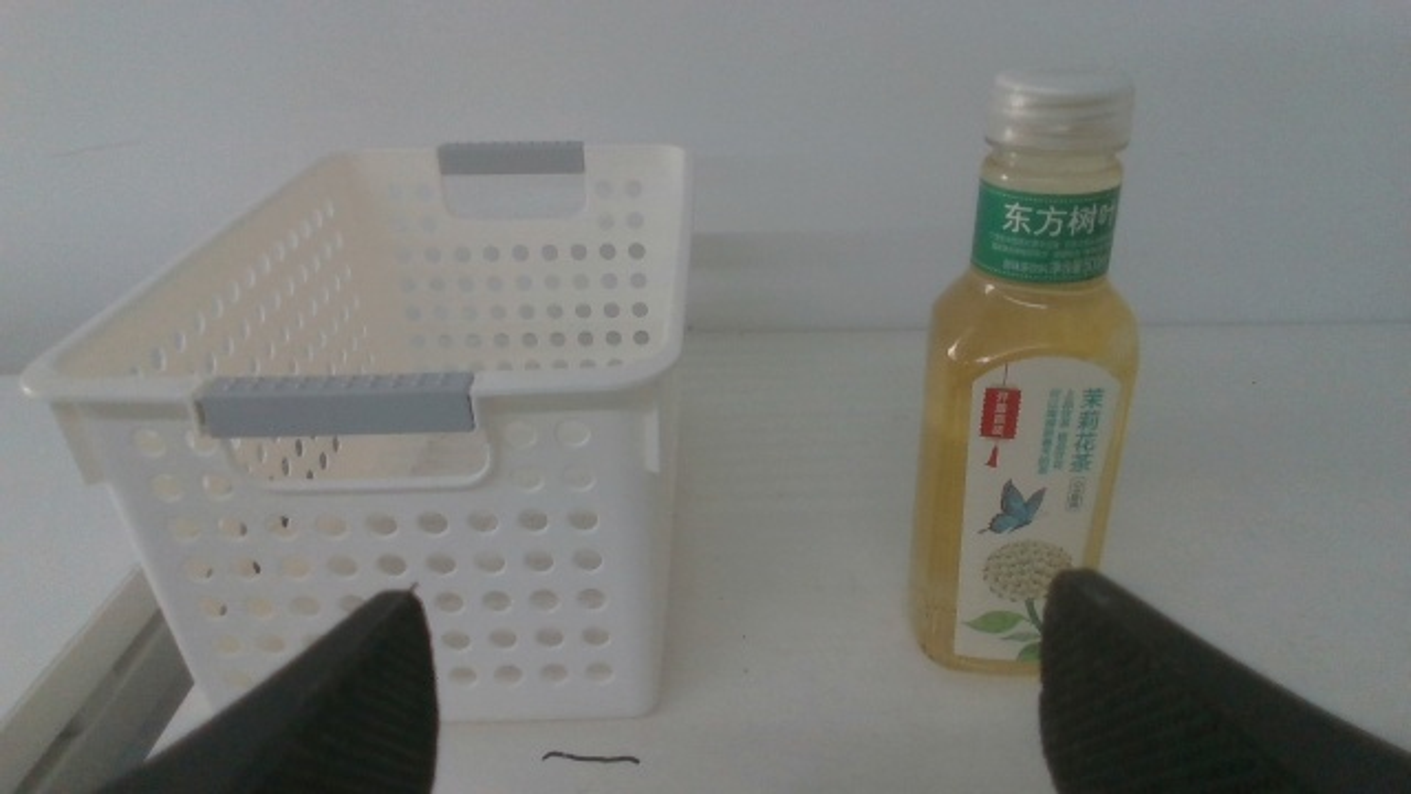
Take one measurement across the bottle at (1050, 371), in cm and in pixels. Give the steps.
True size ≈ 6.0 cm
Endpoints: (926, 361), (1133, 378)
Size in the image = √((1133 - 926)² + (378 - 361)²) = 208 px
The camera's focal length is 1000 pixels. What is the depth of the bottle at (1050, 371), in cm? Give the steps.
Depth = focal length · true size / size in the image = 1000 · 6.0 / 208 = 28.8 cm
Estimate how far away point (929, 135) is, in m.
0.58
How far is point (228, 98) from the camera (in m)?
0.57
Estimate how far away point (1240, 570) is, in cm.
41.3
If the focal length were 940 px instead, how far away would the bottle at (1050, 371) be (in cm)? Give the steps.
Depth = focal length · true size / size in the image = 940 · 6.0 / 208 = 27.1 cm
